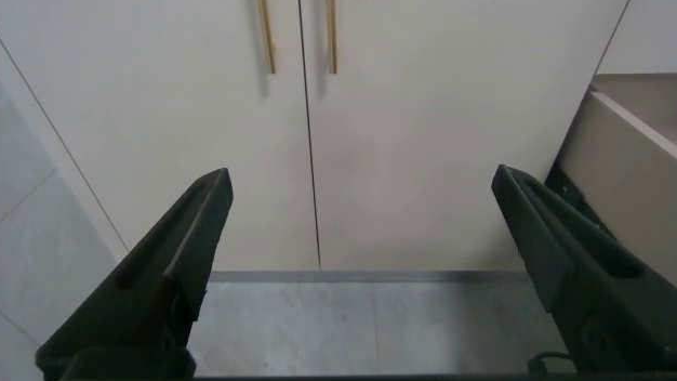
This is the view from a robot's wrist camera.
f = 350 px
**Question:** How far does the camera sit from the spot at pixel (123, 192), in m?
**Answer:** Depth: 0.630 m.

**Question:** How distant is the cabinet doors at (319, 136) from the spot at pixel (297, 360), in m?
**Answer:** ~0.494 m

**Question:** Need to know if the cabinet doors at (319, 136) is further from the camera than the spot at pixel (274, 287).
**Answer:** No.

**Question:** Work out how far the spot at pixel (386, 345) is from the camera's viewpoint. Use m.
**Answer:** It's 0.777 m away.

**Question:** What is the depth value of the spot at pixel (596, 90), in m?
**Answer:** Approximately 0.532 m.

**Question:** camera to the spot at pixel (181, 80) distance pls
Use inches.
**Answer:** 19.7 in or so.

